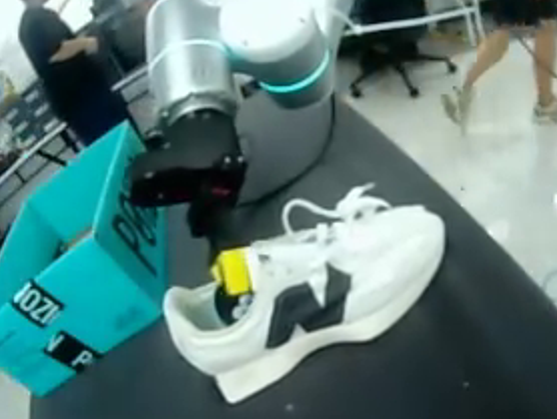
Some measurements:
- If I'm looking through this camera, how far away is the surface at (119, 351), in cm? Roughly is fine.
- Estimated at 54 cm.
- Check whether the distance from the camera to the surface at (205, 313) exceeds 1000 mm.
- no
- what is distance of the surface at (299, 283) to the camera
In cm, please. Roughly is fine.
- 37 cm or so.
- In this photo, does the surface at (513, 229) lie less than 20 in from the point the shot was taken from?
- no
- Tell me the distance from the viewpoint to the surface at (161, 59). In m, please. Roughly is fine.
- Looks like 0.45 m.
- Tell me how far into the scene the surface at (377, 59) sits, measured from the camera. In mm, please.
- 2785 mm, roughly.
